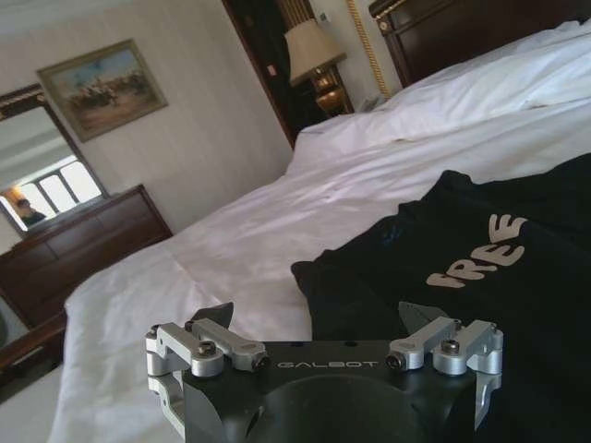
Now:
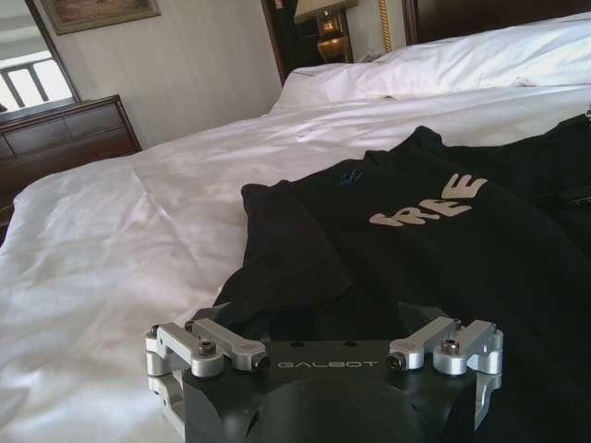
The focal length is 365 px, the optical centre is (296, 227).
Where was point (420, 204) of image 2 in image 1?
[472, 255]
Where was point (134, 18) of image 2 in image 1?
[146, 113]
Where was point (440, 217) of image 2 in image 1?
[497, 268]
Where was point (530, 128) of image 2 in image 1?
[558, 153]
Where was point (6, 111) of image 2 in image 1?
[45, 218]
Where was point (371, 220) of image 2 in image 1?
[428, 282]
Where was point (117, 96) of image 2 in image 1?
[141, 186]
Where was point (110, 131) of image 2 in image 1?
[139, 220]
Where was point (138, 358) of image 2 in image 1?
out of view
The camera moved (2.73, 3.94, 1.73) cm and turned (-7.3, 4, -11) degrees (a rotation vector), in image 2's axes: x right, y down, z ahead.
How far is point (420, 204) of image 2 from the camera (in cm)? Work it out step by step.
In image 1: (472, 255)
Lens distortion: small
With the camera's turn undone = (472, 255) rotated by (7.3, -4, 11) degrees = (437, 238)
Shift in y = 238 - 204 = 34 px
Pixels from centre = 238 - 227 = 11 px
Depth = (focal length · move down - pixels from centre · move ahead) / shift = (365 · 3.94 - 11 · 1.73) / 34 = (1438.1 - 19.03) / 34 = 1419.07 / 34 = 41.7 cm
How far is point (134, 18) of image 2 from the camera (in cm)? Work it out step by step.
In image 1: (146, 113)
Lens distortion: small
With the camera's turn undone = (146, 113) rotated by (7.3, -4, 11) degrees = (138, 23)
Shift in y = 23 - 18 = 5 px, too small to triangulate
Depth by eye ≈ 288.9 cm
